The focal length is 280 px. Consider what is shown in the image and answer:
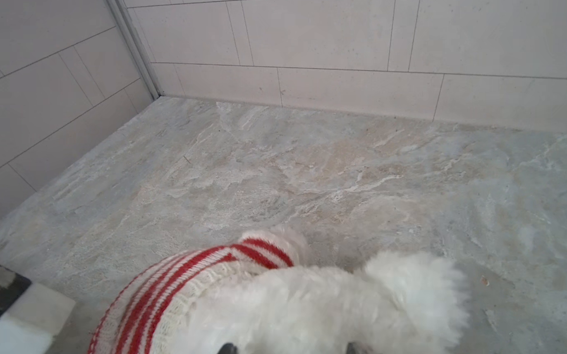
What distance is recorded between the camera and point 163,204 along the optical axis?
1.573ft

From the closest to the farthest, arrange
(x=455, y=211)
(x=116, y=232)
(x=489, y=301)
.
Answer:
1. (x=489, y=301)
2. (x=455, y=211)
3. (x=116, y=232)

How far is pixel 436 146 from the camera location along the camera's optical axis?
480 mm

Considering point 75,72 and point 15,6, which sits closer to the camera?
point 15,6

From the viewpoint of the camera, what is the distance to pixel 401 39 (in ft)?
1.658

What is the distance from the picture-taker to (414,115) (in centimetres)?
56.9

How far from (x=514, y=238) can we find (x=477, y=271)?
71 mm

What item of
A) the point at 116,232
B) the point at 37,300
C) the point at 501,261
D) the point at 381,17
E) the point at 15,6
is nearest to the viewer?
the point at 37,300

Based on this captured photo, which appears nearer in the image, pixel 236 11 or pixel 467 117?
pixel 467 117

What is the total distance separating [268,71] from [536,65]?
1.587 feet

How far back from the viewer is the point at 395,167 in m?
0.458

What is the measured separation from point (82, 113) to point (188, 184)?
1.295 feet

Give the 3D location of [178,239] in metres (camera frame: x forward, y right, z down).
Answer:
(0.416, -0.157, 0.090)

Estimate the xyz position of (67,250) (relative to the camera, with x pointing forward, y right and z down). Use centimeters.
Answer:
(43.7, -34.0, 10.9)

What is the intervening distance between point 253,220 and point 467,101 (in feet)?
1.428

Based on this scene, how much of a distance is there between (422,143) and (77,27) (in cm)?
77.3

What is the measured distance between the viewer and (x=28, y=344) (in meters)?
0.108

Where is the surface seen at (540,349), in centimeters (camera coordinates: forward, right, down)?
(25.0, 24.4, 15.3)

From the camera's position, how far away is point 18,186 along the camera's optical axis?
598mm

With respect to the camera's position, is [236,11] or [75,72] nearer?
[236,11]

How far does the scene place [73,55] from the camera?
663 mm

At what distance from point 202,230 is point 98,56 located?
555 mm

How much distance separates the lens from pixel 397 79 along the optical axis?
54.6 centimetres
